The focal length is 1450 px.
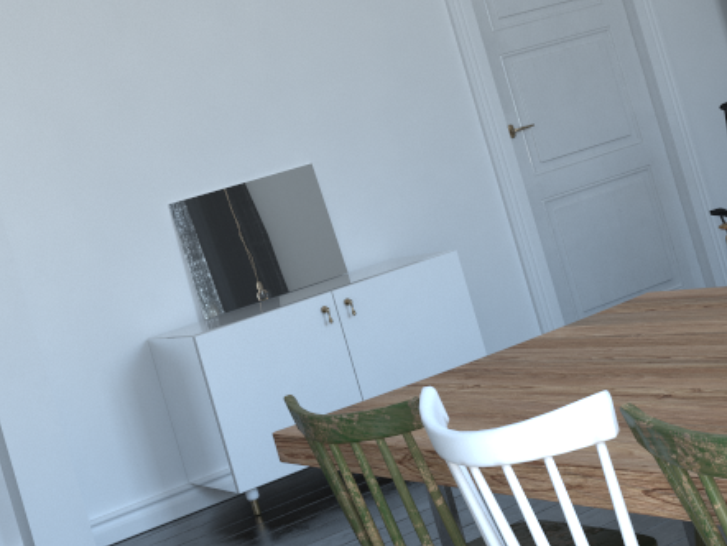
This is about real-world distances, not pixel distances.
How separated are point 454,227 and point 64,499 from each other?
219 cm

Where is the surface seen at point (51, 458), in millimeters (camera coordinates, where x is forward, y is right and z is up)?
(5533, -1190, -704)

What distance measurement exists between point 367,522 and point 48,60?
3.80 metres

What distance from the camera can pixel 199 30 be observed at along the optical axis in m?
6.13

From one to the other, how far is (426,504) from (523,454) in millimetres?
3186

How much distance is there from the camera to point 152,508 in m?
5.90

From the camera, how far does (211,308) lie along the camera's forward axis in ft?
19.8

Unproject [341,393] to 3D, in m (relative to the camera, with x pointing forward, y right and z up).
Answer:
(5.71, -0.09, -0.47)

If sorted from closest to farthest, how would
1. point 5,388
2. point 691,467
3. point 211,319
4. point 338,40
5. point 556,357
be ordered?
point 691,467
point 556,357
point 5,388
point 338,40
point 211,319

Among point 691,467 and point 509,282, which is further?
point 509,282

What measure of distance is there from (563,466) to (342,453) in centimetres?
71

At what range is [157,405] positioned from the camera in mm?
5947

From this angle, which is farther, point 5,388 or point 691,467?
point 5,388

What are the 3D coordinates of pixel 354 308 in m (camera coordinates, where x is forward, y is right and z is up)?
(5.76, -0.04, -0.14)

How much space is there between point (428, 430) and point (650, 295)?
4.69 feet

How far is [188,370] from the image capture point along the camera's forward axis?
5.61 m

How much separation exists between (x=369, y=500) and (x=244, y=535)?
474 mm

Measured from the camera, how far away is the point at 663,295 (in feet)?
11.0

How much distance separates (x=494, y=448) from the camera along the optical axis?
1.95 metres

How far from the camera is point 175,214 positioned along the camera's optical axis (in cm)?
601

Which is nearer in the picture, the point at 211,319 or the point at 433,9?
the point at 433,9

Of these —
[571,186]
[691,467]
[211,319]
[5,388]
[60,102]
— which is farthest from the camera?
[211,319]

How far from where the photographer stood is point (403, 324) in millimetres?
5857
